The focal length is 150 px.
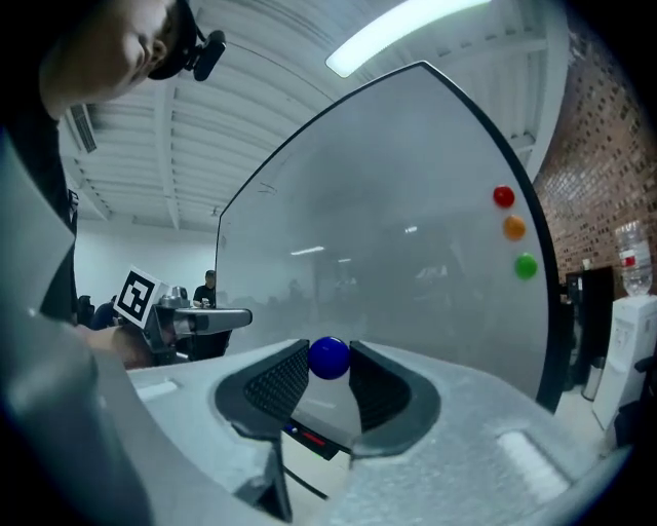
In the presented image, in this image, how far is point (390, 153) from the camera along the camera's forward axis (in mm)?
231

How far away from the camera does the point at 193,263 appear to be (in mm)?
2809

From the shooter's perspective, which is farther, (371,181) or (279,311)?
(279,311)

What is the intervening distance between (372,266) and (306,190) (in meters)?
0.250

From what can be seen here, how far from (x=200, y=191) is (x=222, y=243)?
2.333 metres

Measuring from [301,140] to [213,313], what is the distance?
50.7 centimetres

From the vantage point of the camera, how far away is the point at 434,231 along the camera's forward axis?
18.7 centimetres

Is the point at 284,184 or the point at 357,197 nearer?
the point at 357,197

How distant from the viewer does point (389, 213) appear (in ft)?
0.750

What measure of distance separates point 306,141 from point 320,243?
1.092 feet

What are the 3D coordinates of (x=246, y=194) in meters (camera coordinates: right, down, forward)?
(-0.363, -0.306, 0.604)

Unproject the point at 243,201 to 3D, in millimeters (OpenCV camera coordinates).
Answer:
(-381, -277, 614)

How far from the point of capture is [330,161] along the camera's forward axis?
0.317 m

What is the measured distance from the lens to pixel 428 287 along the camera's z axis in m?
0.187

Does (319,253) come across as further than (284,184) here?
No

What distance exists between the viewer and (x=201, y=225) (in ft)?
9.873

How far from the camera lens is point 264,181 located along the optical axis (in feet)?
1.671
